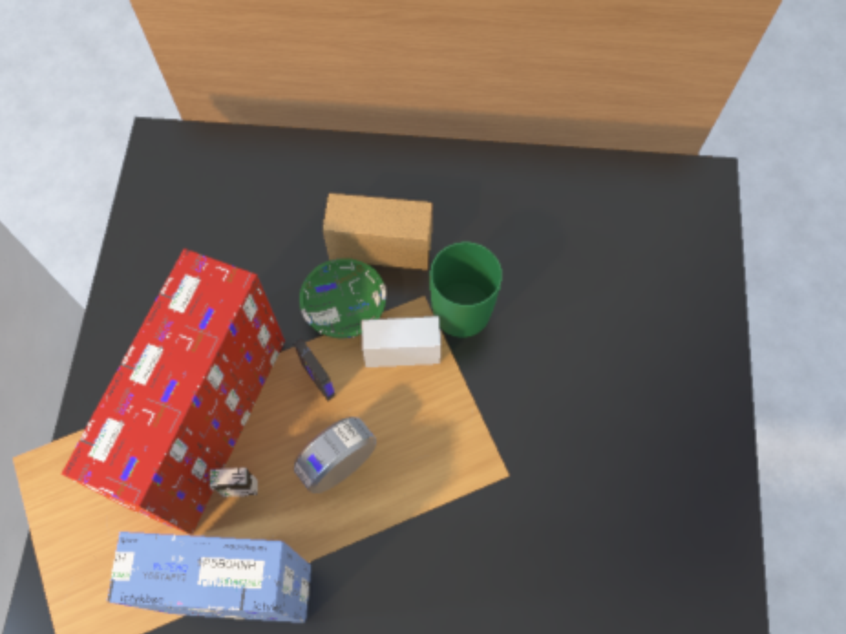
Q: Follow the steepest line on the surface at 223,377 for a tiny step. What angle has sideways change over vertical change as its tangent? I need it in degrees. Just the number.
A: 0
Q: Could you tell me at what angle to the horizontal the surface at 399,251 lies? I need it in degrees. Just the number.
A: 90
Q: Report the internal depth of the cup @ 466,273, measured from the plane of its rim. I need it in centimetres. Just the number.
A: 9
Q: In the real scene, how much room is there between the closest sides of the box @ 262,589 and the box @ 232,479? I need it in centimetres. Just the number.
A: 6
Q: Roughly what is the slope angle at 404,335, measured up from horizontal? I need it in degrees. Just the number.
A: 0
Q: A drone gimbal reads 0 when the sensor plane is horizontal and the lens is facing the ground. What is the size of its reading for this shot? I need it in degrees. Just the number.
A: 23
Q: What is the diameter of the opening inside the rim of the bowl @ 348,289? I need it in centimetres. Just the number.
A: 9
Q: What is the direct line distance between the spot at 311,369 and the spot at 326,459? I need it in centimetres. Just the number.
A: 10
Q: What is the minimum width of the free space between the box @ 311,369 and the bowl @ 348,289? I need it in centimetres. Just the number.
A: 3
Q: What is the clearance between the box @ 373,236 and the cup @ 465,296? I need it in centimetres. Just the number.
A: 3
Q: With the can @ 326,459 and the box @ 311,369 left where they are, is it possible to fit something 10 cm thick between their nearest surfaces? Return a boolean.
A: False
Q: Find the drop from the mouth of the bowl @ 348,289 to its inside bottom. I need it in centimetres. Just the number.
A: 2
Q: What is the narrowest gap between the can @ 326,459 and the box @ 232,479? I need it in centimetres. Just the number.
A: 4
